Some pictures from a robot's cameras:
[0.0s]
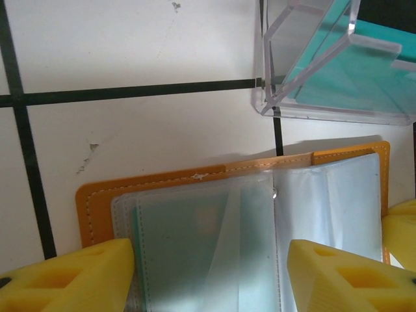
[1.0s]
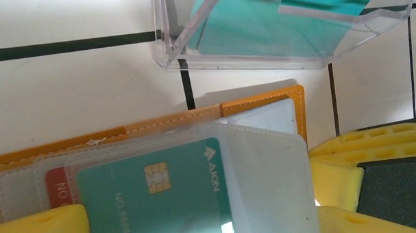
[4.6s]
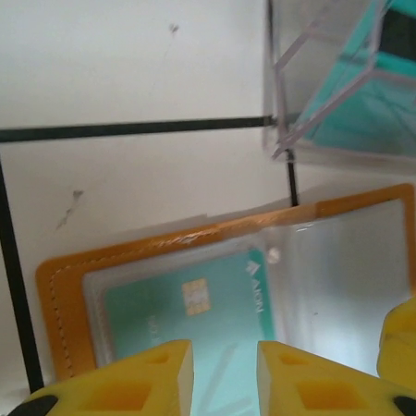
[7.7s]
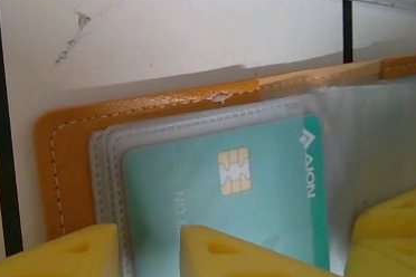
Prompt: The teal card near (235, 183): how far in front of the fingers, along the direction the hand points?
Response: 0.017 m

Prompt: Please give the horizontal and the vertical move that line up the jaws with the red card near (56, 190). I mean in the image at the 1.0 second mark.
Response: left: 0.049 m and up: 0.010 m

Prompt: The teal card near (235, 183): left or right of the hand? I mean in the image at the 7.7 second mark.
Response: right

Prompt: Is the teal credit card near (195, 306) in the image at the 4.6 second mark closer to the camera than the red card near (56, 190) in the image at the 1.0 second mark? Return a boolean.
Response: false

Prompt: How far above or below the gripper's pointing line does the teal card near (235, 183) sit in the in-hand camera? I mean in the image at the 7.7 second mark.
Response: up: 0.003 m

